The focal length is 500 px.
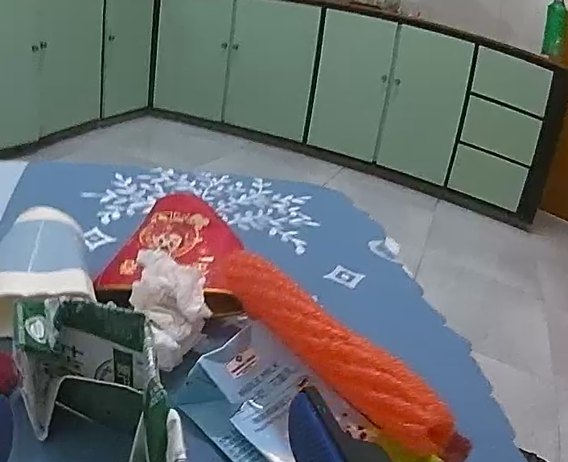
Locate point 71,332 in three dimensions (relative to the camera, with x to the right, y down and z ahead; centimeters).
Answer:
(-7.8, 3.8, 16.8)

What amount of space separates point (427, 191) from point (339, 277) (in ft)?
6.571

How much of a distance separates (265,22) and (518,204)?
1.450 m

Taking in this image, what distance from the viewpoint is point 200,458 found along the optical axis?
0.642 feet

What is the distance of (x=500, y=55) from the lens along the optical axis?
1.910m

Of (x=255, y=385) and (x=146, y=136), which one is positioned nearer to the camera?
(x=255, y=385)

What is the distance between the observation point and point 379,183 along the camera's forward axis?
2.246 meters

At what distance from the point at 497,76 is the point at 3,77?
2046mm

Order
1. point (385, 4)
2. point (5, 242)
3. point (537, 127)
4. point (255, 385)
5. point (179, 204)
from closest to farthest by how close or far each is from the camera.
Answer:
point (255, 385)
point (5, 242)
point (179, 204)
point (537, 127)
point (385, 4)

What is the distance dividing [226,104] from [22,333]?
2426 millimetres

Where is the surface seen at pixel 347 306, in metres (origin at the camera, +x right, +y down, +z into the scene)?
(0.044, 0.050, 0.331)

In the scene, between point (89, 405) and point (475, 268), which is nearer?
point (89, 405)

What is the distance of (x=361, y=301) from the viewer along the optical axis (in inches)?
13.43

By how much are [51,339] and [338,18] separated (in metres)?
2.224

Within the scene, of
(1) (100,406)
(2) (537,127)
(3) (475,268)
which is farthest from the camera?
(2) (537,127)

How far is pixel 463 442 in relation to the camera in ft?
0.706

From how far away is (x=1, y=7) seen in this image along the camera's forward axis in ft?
4.925

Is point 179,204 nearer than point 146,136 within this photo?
Yes

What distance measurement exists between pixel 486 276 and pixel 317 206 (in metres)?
1.337

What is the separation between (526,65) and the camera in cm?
187.6

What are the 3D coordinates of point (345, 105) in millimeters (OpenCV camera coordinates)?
(306, -582, 2257)

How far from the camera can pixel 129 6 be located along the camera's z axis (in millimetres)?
2218

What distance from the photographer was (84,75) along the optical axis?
6.760 feet
